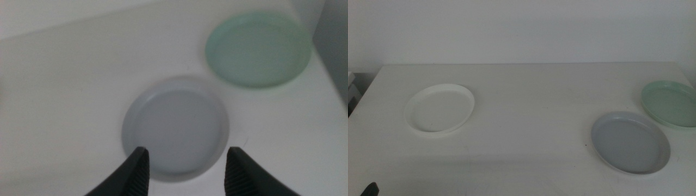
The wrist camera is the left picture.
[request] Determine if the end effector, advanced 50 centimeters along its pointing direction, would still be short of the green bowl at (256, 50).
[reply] no
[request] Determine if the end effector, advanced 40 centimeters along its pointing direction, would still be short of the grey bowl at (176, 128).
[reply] no
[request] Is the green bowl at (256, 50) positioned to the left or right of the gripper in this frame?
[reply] Right, I think.
